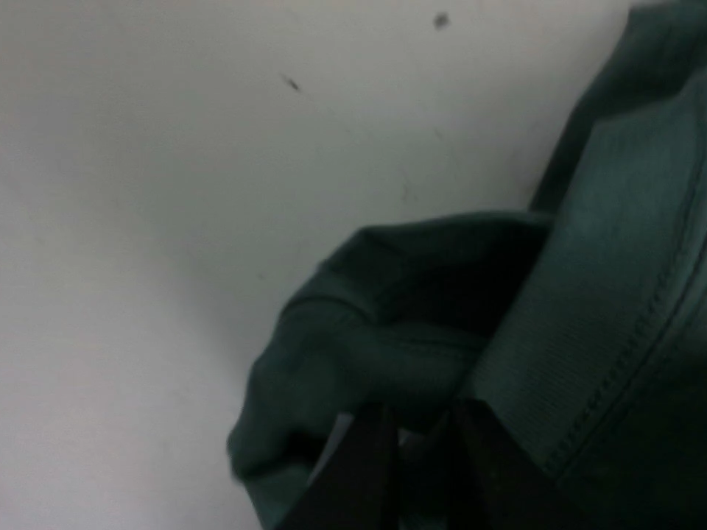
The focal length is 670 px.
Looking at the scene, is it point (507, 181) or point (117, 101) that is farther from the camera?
point (117, 101)

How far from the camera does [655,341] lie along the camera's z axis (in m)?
0.139

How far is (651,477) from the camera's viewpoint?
149 mm

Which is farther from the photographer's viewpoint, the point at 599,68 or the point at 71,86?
the point at 71,86

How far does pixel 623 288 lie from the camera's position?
0.459ft

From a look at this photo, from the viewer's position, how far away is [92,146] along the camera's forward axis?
0.858 feet

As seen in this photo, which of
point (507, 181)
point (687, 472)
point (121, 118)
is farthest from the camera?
point (121, 118)

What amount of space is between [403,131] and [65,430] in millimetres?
150

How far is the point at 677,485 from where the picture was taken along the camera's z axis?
0.489 feet

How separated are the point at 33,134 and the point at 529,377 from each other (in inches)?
8.98

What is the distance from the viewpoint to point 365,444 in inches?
3.78

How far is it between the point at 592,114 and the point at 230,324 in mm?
125

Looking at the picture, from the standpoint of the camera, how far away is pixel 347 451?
9.4cm

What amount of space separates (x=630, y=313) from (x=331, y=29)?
0.146 m

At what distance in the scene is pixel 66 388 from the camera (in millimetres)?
235

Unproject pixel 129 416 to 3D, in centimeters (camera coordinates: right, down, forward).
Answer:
(-7.2, 4.9, 22.1)

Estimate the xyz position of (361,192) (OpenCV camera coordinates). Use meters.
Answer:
(0.003, -0.023, 0.210)

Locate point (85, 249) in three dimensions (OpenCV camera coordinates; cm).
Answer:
(-9.6, -0.6, 24.9)

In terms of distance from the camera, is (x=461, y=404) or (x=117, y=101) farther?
(x=117, y=101)

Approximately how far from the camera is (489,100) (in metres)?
0.201

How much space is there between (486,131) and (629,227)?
0.070 meters

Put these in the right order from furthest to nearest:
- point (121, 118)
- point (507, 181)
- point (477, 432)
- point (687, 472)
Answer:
point (121, 118) > point (507, 181) > point (687, 472) > point (477, 432)

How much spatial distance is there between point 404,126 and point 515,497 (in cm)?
14.8
